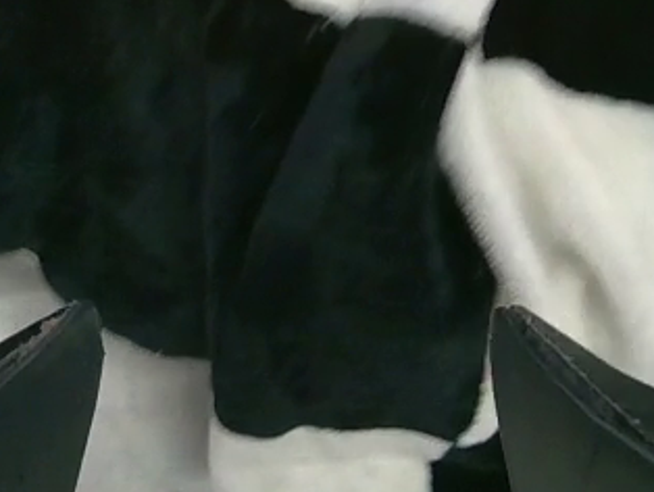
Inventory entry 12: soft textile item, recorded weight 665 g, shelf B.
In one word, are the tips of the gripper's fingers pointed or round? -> Pointed
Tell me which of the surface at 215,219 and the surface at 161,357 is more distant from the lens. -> The surface at 161,357
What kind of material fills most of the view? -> Fuzzy black-and-white fabric
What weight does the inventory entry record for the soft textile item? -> The recorded weight is 665 g.
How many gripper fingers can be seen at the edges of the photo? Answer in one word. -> Two
